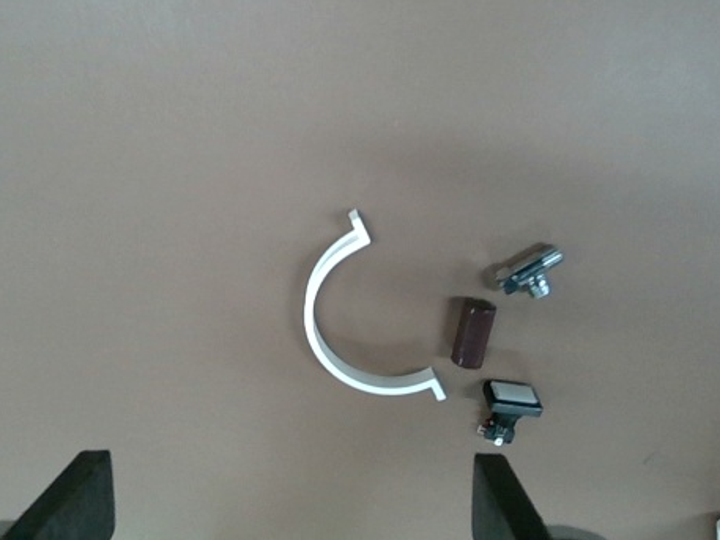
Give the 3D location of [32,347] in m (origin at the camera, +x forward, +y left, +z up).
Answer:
(0.564, 0.311, -0.073)

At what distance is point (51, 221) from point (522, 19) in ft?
1.436

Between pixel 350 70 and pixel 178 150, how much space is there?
0.527 ft

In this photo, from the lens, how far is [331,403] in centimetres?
60.7

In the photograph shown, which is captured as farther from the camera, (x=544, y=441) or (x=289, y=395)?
(x=544, y=441)

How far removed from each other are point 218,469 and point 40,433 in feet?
0.593

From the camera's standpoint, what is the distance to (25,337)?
0.561m

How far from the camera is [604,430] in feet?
2.099

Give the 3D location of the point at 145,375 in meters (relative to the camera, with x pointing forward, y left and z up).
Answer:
(0.582, 0.207, -0.102)

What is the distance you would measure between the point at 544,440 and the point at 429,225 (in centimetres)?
26.4

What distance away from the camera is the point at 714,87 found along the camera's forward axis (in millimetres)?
529

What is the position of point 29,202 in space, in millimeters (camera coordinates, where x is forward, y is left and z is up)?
(519, 291, 60)

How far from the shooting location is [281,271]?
1.826ft

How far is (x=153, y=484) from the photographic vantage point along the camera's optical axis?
0.624 m

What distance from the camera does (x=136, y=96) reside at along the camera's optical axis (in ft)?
1.630

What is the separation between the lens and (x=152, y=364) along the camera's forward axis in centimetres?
57.9

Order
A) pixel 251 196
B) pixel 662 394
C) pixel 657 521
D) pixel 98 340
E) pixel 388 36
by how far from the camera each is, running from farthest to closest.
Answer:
pixel 657 521, pixel 662 394, pixel 98 340, pixel 251 196, pixel 388 36

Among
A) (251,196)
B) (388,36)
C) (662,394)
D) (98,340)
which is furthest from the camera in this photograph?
(662,394)

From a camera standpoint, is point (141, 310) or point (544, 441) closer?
point (141, 310)

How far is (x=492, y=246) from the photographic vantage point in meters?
0.563

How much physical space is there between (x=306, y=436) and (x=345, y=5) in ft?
1.331

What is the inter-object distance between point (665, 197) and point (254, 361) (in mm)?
408

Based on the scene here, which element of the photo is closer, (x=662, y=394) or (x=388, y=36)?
(x=388, y=36)
